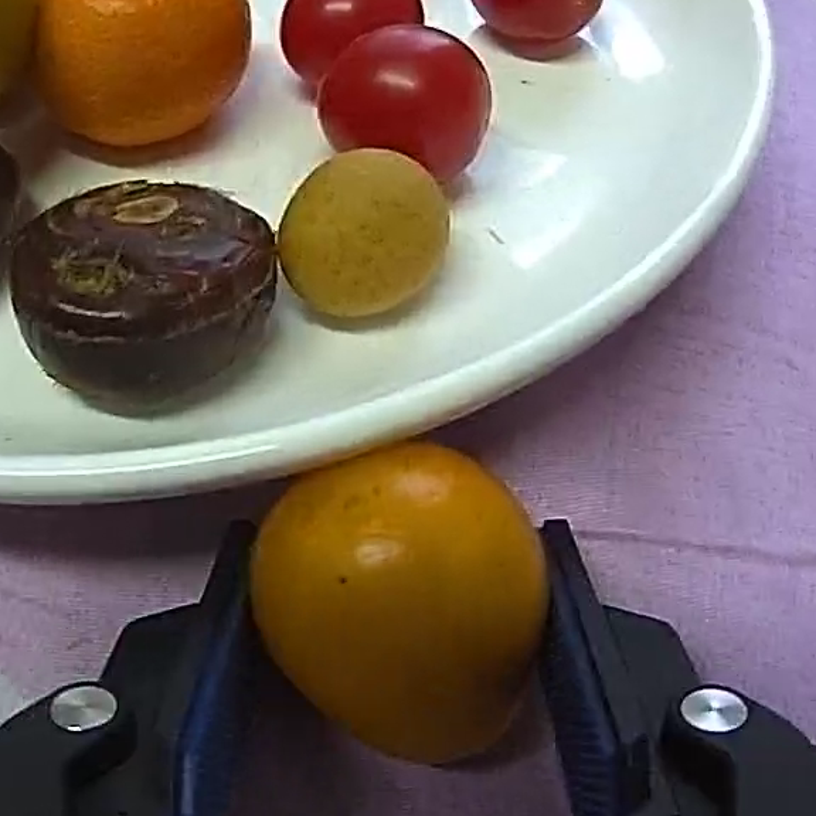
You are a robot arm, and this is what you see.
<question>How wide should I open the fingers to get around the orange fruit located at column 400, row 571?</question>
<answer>3.7 centimeters</answer>
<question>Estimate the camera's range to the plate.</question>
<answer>16.4 centimeters</answer>
